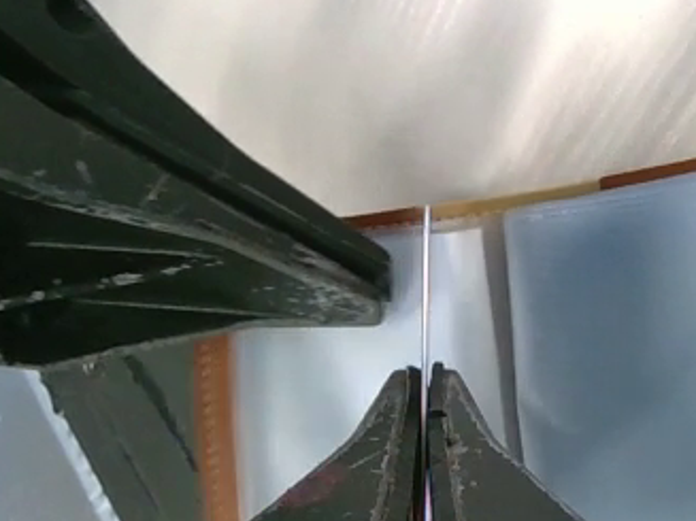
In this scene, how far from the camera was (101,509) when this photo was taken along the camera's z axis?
1.061ft

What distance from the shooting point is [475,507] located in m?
0.085

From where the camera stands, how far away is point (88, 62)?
5.91 inches

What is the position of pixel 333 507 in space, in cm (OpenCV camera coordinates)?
(-0.1, 2.5, 8.6)

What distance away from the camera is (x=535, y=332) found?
0.170m

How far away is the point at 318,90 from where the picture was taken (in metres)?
0.236

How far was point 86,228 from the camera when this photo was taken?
16.3cm

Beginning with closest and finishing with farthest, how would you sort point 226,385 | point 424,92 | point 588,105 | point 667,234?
1. point 667,234
2. point 588,105
3. point 424,92
4. point 226,385

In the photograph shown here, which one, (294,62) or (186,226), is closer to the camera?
(186,226)

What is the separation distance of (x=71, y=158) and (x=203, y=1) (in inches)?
5.90

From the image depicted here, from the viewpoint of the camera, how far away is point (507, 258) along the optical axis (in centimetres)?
17.5

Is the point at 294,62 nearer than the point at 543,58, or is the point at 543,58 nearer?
the point at 543,58

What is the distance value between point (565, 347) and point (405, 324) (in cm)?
3.7

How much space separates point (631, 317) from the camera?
155 millimetres

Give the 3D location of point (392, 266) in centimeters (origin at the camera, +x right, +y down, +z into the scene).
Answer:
(1.0, 0.1, 18.7)

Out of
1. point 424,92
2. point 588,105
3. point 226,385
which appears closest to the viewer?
point 588,105

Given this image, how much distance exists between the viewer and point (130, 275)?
16.9 centimetres

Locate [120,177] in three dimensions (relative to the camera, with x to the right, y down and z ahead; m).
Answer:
(-0.038, -0.014, 0.147)

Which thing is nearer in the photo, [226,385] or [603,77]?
[603,77]

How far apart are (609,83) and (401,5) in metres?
0.066

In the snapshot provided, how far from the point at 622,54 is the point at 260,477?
0.471ft

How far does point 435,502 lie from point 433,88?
0.135 meters

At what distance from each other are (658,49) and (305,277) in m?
0.082
